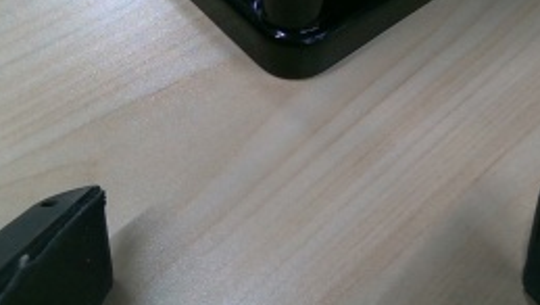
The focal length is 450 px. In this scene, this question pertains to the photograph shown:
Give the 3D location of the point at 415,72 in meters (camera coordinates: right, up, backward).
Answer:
(0.040, 0.022, -0.126)

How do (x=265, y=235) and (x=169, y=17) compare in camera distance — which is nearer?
(x=265, y=235)

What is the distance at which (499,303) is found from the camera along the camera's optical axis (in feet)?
0.311

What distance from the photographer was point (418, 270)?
0.323 feet

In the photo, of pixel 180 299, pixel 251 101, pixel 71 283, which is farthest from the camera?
pixel 251 101

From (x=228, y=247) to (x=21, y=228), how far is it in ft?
0.148

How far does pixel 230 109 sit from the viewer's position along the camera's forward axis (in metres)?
0.120

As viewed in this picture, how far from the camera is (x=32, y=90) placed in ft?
0.403

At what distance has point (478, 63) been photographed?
0.128 metres

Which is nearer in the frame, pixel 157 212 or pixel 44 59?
pixel 157 212

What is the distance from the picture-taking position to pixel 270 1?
11.2cm

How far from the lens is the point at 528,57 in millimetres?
129

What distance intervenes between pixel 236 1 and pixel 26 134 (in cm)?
6.4

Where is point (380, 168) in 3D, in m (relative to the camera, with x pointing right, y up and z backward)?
(0.027, -0.004, -0.111)

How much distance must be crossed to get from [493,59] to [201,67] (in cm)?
8.2

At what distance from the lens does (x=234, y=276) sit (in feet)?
0.321

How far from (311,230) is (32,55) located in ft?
0.304

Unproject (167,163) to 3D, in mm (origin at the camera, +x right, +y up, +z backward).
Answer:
(-25, -3, -112)

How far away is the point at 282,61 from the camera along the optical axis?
0.120m

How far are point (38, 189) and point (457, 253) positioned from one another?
99 mm

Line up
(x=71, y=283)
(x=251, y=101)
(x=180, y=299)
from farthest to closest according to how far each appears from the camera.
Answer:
(x=251, y=101) → (x=180, y=299) → (x=71, y=283)
